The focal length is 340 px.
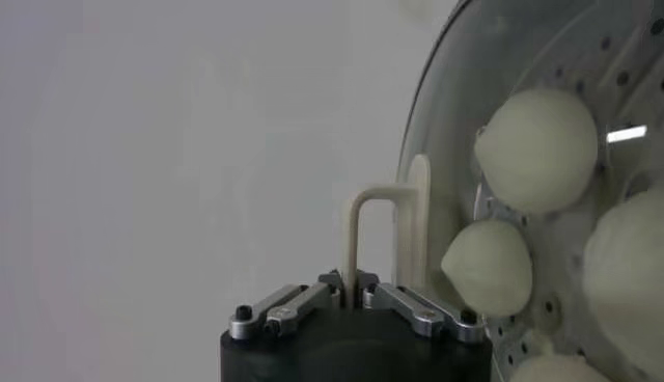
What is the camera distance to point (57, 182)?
19.58 inches

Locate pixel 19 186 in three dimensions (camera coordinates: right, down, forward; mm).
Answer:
(-462, -9, 496)

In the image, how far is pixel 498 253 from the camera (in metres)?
0.25

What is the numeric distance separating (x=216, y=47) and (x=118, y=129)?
18.9cm

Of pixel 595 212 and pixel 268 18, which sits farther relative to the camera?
pixel 268 18

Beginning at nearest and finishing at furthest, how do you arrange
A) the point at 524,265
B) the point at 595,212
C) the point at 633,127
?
the point at 633,127 → the point at 595,212 → the point at 524,265

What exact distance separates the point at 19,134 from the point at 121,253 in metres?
0.23

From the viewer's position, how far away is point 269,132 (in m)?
0.51

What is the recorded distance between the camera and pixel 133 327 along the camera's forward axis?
489 mm

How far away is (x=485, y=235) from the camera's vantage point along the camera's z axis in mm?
259

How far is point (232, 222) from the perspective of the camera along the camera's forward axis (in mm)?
498

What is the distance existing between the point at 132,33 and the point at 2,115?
224 mm

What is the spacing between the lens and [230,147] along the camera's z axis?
19.98 inches

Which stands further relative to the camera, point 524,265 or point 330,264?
point 330,264

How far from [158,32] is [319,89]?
0.829ft

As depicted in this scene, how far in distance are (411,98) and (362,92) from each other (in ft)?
0.24

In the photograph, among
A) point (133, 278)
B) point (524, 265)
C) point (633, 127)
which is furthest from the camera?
point (133, 278)

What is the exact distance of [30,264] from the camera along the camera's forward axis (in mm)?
492

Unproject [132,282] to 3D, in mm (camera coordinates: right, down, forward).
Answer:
(-294, 132, 494)

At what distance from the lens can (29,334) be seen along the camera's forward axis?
487 millimetres

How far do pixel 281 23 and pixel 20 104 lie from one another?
404 mm

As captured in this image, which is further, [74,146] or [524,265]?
[74,146]

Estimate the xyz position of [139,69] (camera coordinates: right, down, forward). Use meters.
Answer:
(-0.289, -0.183, 0.503)
